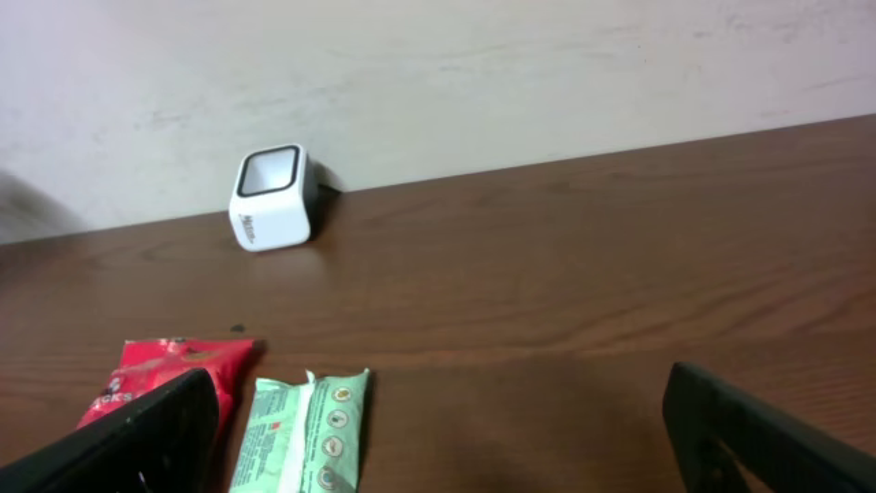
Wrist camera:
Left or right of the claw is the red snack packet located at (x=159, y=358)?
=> left
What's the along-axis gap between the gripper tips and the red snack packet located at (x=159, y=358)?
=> 8.1 inches
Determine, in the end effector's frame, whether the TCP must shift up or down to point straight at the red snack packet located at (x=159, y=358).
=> down
